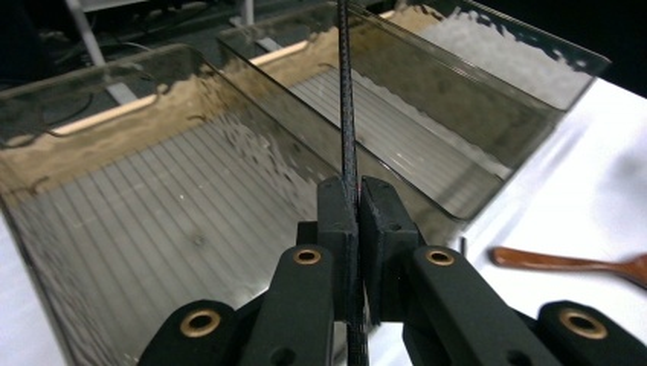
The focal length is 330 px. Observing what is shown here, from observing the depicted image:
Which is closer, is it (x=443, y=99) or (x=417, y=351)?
(x=417, y=351)

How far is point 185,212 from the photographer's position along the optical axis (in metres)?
0.263

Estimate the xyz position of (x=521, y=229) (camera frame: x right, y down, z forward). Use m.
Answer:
(0.176, 0.042, 0.290)

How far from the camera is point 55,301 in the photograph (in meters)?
0.151

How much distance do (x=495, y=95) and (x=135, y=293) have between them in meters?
0.337

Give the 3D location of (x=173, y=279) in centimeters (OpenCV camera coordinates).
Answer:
(-10.3, 6.8, 22.8)

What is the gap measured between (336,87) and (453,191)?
186 mm

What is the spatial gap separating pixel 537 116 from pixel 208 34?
1.925 m

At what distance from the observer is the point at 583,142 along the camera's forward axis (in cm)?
38.1

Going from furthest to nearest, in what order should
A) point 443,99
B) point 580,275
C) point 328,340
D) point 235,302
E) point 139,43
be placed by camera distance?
point 139,43 → point 443,99 → point 580,275 → point 235,302 → point 328,340

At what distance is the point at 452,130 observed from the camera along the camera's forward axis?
355mm

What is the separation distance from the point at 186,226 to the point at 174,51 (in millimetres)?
151

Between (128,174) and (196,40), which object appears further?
(196,40)

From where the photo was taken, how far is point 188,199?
27.2 cm

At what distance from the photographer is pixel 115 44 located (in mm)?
1694

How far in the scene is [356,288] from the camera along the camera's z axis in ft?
0.267

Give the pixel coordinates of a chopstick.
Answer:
(348,98)

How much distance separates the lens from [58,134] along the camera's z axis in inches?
10.30
